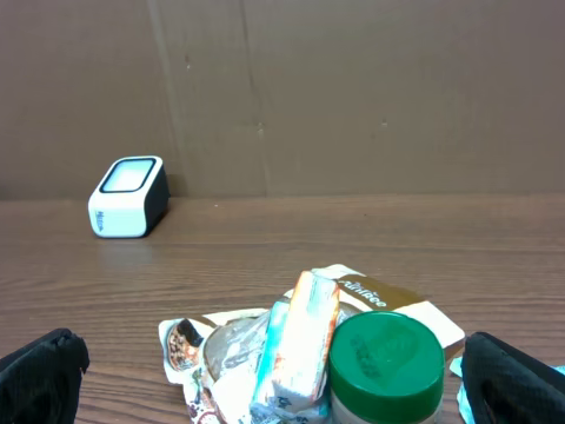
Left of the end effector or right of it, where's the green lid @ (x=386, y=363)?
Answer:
right
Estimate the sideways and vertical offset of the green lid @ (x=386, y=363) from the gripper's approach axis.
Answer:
right: 5.8 centimeters; down: 9.3 centimeters
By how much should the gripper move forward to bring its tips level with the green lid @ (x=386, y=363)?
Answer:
8.5 centimeters
